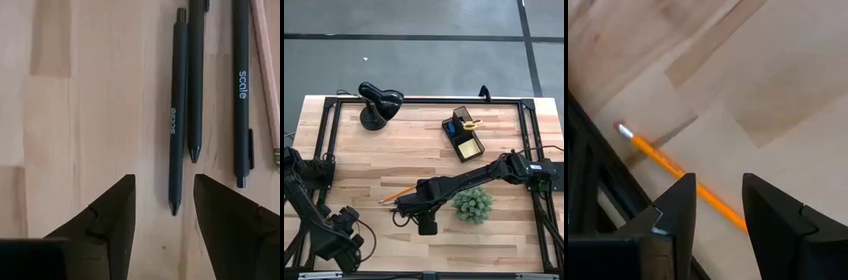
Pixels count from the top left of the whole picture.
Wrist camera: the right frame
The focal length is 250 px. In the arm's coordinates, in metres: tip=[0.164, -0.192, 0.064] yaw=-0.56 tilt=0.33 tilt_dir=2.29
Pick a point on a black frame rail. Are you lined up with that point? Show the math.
Black frame rail: pixel (583, 179)
Spot straight below the gripper: (749, 140)
Offset right in the image ≈ -0.116 m
Offset up in the image ≈ -0.026 m
Image right, in the arm's axes = (cos(yaw), sin(yaw)) = (cos(-0.56), sin(-0.56)) = (0.847, -0.531)
Image up, in the arm's axes = (-sin(yaw), cos(yaw)) = (0.531, 0.847)
Move = offset right * image right + offset up * image up = -0.116 * (0.847, -0.531) + (-0.026) * (0.531, 0.847) = (-0.112, 0.040) m
Target = tip + move = (0.164, -0.192) + (-0.112, 0.040) = (0.052, -0.152) m
Distance to move = sqrt((-0.112)^2 + 0.040^2) = 0.119 m
Lined up (within 0.02 m)? 0.119 >= 0.02, so no
